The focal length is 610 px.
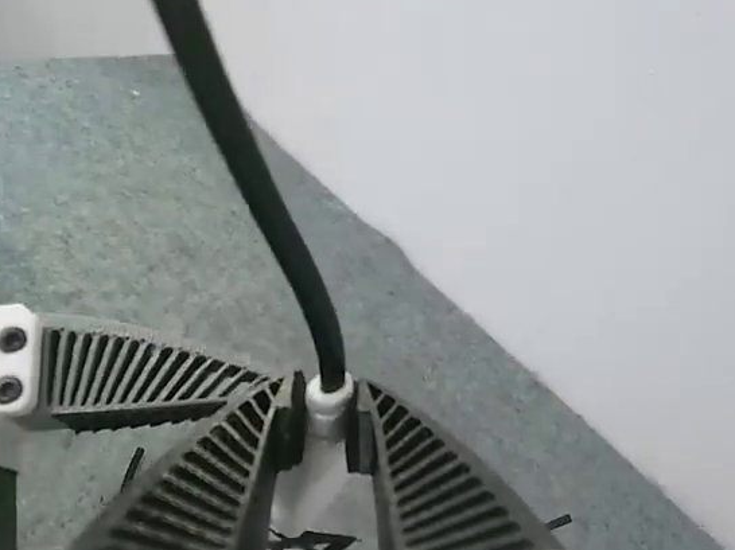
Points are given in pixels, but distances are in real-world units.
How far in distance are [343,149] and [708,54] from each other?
1.079 feet

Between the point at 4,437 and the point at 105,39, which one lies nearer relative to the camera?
the point at 4,437

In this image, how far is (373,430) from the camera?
0.11m

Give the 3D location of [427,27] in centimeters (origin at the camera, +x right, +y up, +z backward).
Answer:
(5.1, 21.2, -51.9)

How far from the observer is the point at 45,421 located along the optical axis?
0.432 feet

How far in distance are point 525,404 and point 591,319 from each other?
0.09 metres

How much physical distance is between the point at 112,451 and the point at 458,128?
36.3cm

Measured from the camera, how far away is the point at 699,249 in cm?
42.5

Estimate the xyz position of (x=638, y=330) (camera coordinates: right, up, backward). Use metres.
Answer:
(0.208, -0.042, -0.467)

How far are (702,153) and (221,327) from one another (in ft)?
1.16

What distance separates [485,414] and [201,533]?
41.4cm

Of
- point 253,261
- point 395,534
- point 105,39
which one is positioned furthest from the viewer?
point 105,39

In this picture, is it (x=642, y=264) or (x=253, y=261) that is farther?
(x=253, y=261)

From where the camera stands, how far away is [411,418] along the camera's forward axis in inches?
4.34

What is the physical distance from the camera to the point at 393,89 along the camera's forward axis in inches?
21.92

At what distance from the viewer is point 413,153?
55.9cm

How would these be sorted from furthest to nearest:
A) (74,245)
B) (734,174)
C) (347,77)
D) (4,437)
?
(347,77) > (74,245) > (734,174) > (4,437)

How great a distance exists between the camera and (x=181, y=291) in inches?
17.96

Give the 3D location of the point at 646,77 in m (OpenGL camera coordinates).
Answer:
(0.193, 0.137, -0.420)

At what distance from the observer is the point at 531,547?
8.0 centimetres

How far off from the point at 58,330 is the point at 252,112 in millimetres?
581

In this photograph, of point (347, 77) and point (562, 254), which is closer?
point (562, 254)

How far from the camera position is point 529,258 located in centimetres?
51.0
